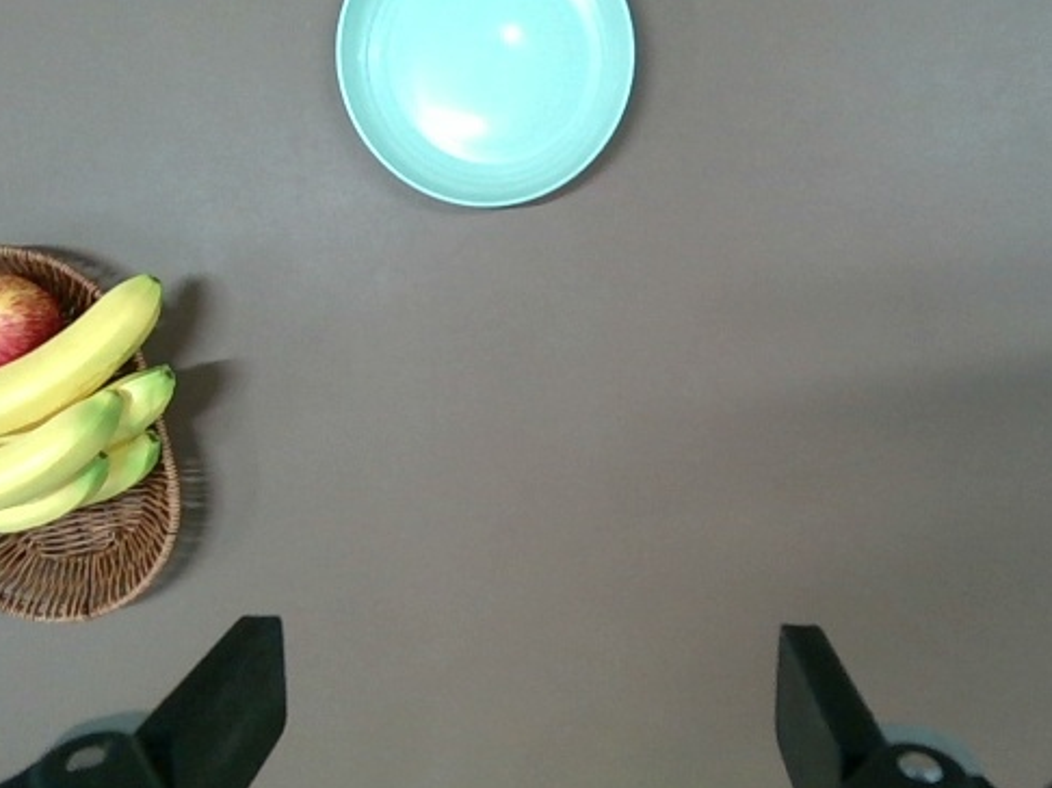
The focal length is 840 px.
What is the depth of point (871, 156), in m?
0.580
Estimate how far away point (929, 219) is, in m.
0.585
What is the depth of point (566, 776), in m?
0.660
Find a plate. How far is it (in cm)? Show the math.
Location: (483, 24)
Endpoints: (338, 51), (633, 51)
Size in pixels = 633 - 338 = 295 px
Actual size ≈ 19.7 cm
Distance from the camera = focal length · actual size / size in pixels = 840 · 19.7 / 295 = 56.1 cm
